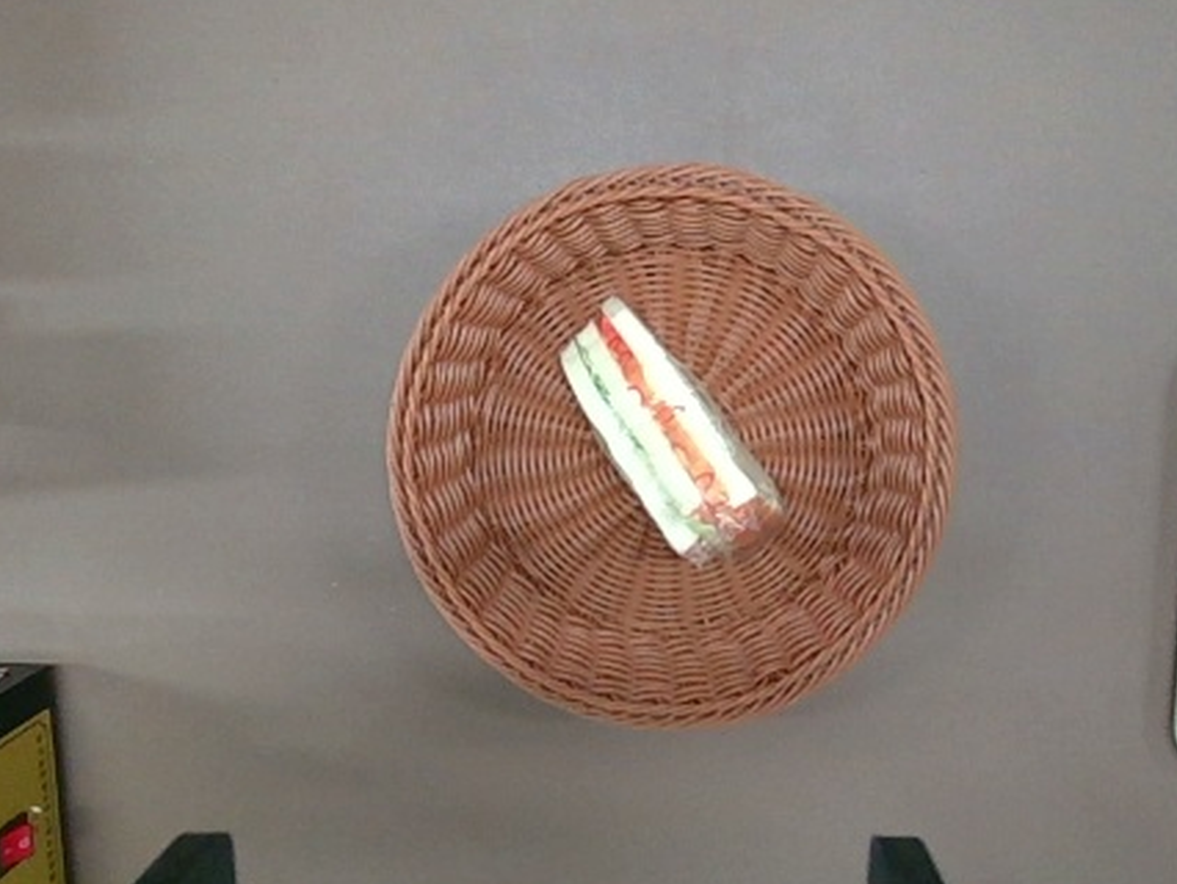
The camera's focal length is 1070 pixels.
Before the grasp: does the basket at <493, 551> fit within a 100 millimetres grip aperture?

no

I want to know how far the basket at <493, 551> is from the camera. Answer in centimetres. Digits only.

60.4

